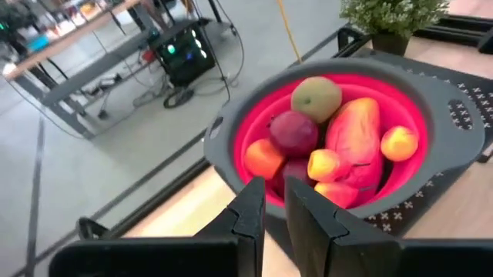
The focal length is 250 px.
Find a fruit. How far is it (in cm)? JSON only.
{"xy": [317, 93], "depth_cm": 24.3}
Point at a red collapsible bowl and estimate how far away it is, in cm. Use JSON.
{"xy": [413, 97], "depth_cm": 22.8}
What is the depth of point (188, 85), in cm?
247.3
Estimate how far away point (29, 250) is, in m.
1.794
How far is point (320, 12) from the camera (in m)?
2.469
